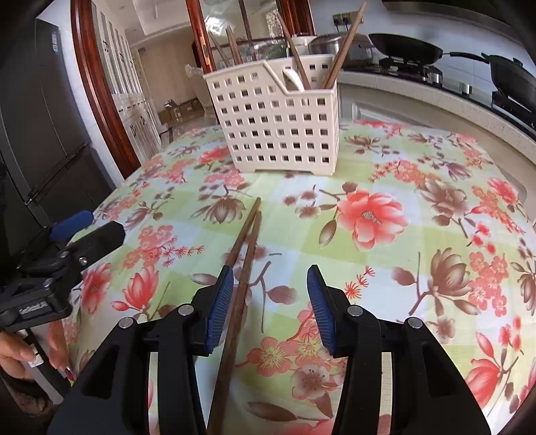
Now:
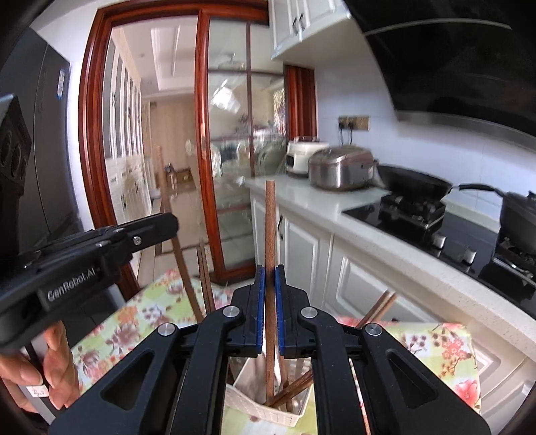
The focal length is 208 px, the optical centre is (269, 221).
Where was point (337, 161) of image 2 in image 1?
[335, 39]
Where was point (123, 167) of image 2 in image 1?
[126, 102]
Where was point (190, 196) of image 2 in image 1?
[196, 124]
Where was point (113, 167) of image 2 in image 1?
[118, 100]
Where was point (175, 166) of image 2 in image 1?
[177, 101]
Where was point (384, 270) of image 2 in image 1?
[390, 102]
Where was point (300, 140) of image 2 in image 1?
[298, 35]
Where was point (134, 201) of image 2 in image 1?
[143, 132]
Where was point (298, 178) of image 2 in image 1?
hidden
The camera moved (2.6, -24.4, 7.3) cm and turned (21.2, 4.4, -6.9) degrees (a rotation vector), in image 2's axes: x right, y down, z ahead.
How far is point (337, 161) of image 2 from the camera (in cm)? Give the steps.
Match in image 1: (335, 39)
Lens distortion: too large to triangulate
Depth ≈ 86.5 cm
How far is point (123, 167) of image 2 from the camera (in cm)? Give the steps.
Match in image 1: (126, 102)
Lens distortion: too large to triangulate
Depth ≈ 160.9 cm
